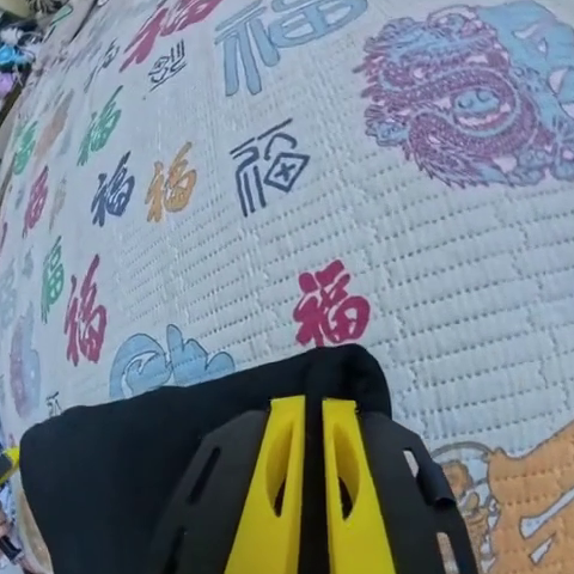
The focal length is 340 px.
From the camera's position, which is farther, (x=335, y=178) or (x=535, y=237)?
(x=335, y=178)

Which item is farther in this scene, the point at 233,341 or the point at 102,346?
the point at 102,346

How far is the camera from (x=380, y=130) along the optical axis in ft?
0.61

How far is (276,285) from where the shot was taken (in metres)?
0.20

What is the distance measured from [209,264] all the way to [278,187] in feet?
0.22

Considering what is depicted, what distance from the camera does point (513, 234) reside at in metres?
0.14

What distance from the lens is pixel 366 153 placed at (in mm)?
188

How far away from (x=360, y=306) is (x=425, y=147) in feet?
0.31

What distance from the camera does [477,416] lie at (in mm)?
128

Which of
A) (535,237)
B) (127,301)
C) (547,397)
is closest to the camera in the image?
(547,397)

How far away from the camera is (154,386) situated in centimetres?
23.9

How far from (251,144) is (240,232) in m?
0.07

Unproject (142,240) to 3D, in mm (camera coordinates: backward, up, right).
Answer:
(-277, 44, -119)

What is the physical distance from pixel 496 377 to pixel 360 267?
8.6cm

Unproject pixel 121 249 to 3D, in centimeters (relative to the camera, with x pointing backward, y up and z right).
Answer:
(-29.4, 4.2, -14.8)

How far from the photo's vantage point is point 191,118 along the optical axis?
277mm

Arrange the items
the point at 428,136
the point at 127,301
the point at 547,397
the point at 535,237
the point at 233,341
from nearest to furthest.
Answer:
the point at 547,397, the point at 535,237, the point at 428,136, the point at 233,341, the point at 127,301

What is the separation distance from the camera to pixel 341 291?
17.7 cm

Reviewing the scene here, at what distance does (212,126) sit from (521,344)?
25.7 centimetres

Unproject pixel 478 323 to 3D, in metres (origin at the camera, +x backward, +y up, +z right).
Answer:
(-0.138, -0.012, 0.087)

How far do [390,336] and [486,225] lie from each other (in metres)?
0.07

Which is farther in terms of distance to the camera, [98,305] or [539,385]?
[98,305]

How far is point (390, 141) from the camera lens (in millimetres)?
182
